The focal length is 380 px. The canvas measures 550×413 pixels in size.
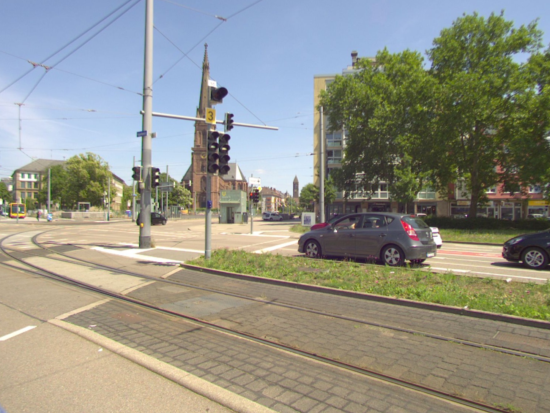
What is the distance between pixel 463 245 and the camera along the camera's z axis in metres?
19.8

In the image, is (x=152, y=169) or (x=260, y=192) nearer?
(x=152, y=169)

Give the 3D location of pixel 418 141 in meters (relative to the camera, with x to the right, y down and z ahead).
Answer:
(12.86, -5.64, 33.64)

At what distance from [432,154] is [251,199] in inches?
688

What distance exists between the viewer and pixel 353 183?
156ft

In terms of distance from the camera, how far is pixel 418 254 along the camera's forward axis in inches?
383

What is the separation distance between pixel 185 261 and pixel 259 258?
2.18m

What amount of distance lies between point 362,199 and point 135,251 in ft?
153

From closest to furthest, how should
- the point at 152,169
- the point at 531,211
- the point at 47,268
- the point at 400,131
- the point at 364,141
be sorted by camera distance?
the point at 47,268, the point at 152,169, the point at 400,131, the point at 364,141, the point at 531,211

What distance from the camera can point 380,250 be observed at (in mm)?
10204

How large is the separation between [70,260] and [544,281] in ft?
42.8

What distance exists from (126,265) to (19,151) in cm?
1943

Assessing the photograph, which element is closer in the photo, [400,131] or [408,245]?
[408,245]

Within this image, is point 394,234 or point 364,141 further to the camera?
point 364,141

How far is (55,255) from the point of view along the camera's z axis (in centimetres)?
1349

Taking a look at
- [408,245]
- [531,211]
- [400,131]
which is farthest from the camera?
[531,211]

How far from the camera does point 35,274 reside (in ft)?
30.6

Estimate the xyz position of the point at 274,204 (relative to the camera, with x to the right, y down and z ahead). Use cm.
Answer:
(-4, -23, 6640)

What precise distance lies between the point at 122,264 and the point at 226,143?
464cm

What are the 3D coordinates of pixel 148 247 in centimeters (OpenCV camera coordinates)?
(-498, 156, 1494)

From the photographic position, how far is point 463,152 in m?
34.2

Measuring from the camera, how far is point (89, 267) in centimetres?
1046

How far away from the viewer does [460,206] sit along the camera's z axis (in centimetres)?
6248
